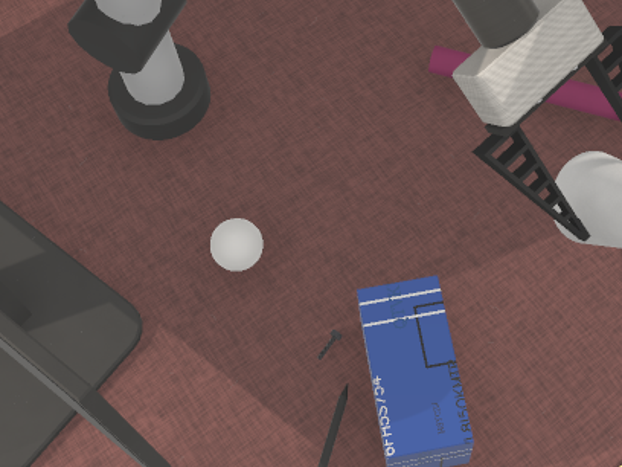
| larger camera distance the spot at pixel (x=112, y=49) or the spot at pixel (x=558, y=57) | the spot at pixel (x=112, y=49) |
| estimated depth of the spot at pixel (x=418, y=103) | 945 millimetres |
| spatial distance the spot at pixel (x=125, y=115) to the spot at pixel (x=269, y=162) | 129 millimetres |
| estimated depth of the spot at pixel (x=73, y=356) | 870 millimetres |
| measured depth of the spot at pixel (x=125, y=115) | 926 millimetres |
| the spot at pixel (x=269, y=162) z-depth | 934 millimetres |
